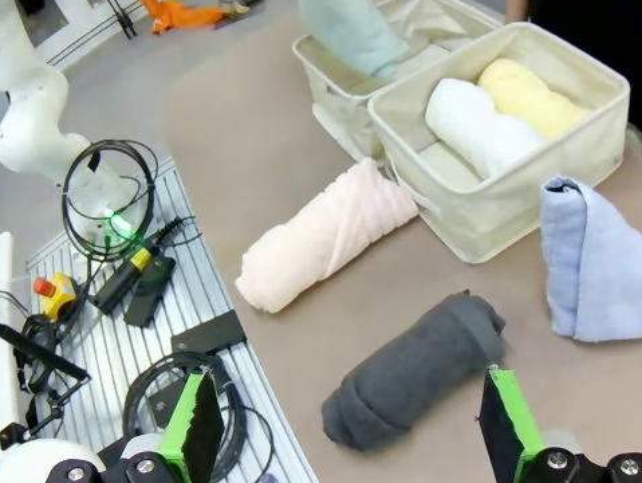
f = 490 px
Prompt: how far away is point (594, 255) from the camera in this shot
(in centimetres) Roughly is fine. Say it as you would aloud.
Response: Forty centimetres.

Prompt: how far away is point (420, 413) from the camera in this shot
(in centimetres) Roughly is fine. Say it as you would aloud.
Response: Forty-six centimetres.

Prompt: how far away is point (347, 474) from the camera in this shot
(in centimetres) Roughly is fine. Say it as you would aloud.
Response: Forty-eight centimetres.

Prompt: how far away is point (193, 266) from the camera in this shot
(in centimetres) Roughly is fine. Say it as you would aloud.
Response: Ninety-three centimetres.

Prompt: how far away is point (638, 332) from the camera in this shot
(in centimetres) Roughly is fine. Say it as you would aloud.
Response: Forty-three centimetres.

